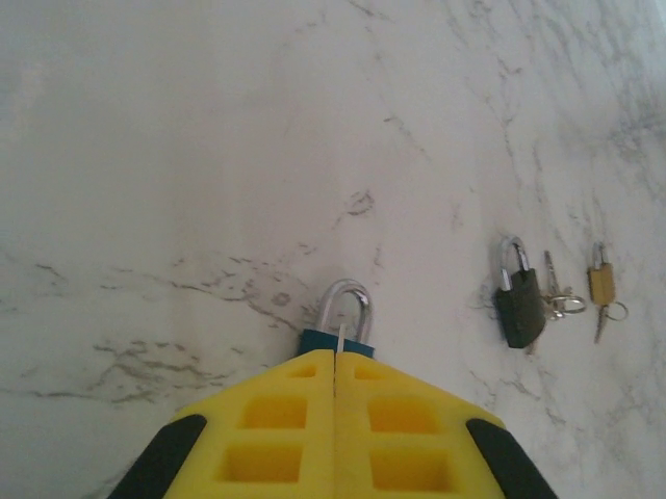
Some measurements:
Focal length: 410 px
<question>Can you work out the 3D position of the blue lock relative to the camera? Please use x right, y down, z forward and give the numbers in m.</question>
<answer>[-0.004, 0.026, 0.116]</answer>
